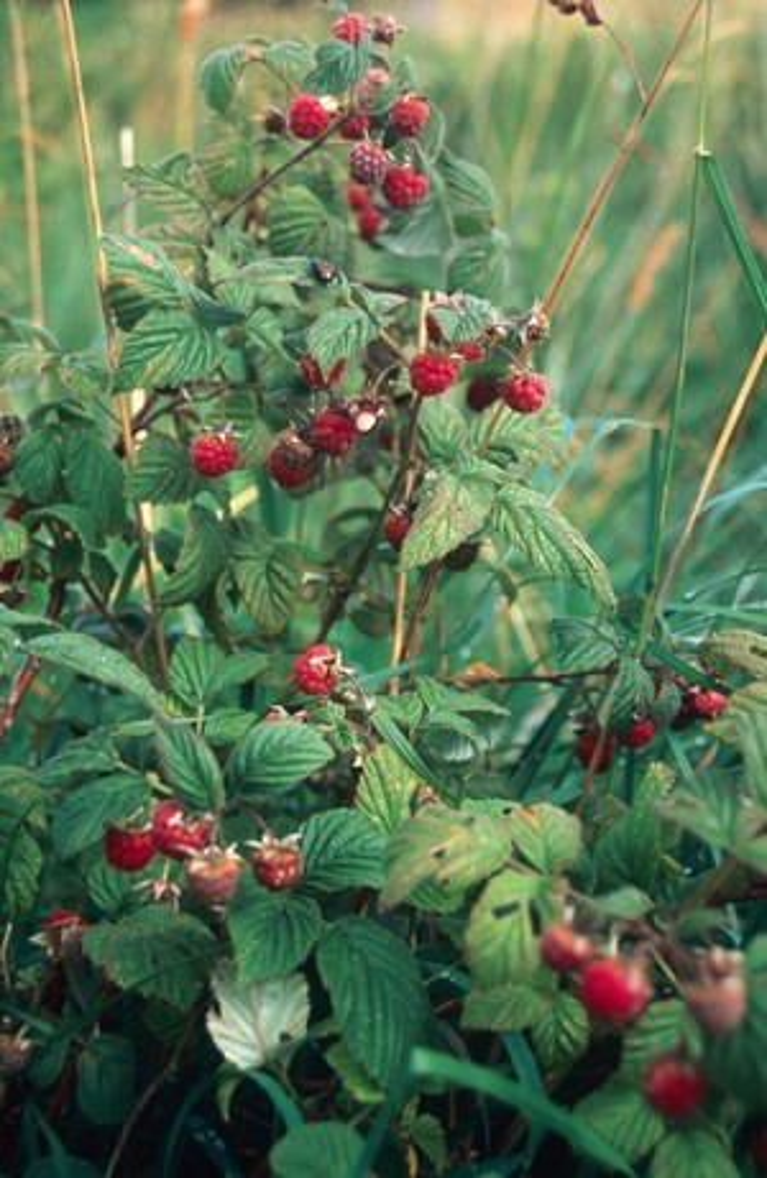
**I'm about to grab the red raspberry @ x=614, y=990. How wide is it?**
1.6 centimeters

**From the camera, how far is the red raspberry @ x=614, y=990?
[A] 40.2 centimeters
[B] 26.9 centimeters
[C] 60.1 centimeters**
C

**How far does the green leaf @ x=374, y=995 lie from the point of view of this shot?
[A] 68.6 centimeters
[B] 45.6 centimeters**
A

